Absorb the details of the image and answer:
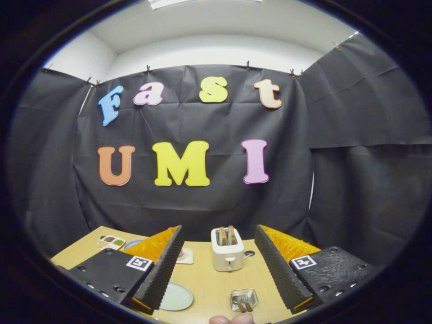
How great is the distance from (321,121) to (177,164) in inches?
39.45

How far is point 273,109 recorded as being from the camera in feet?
2.986

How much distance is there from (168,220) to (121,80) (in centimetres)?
135.1

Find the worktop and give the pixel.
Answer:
(207, 281)

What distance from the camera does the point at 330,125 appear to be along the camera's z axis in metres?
0.659

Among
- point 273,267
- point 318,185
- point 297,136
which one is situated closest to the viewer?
point 273,267

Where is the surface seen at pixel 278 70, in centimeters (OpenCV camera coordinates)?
(54.5, -94.3, 93.3)

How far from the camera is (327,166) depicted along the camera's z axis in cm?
70.2

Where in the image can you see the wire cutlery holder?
(244, 299)

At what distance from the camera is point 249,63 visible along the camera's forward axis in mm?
936

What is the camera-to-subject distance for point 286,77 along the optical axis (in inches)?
36.15

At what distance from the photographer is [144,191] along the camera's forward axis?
83.7 centimetres

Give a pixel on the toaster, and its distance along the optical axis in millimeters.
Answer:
[227,255], 427 millimeters

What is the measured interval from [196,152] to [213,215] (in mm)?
464

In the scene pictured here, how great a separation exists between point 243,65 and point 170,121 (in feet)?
2.665

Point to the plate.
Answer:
[175,295]

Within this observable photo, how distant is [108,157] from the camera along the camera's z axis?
0.827 metres

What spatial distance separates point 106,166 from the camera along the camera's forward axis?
2.688 ft

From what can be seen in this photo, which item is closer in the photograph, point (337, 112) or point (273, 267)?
point (273, 267)

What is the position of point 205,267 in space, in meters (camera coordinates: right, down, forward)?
(-0.052, 0.547, 0.482)

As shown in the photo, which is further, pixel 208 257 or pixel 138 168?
pixel 138 168
